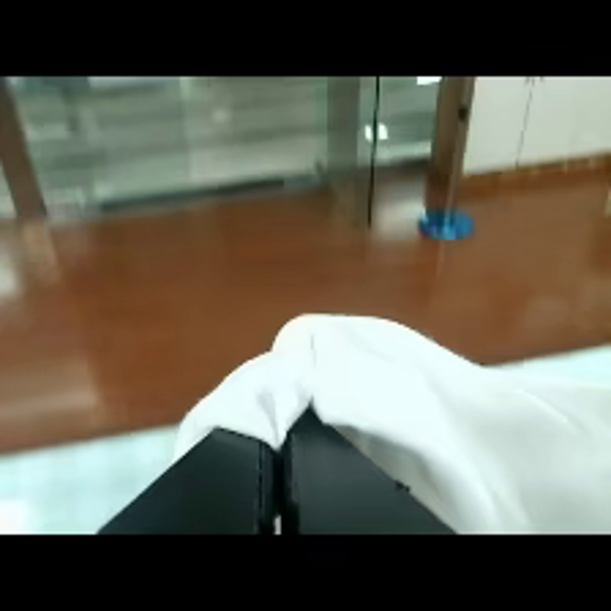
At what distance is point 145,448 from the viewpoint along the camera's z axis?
3.164 ft

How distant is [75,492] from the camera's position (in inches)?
35.50

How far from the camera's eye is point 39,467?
0.942 metres

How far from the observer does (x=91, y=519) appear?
2.833 feet

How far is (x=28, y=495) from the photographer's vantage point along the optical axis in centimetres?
90.2

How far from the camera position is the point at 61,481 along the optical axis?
920 millimetres

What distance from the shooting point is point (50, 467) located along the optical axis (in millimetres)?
942

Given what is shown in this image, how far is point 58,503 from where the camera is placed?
2.914ft
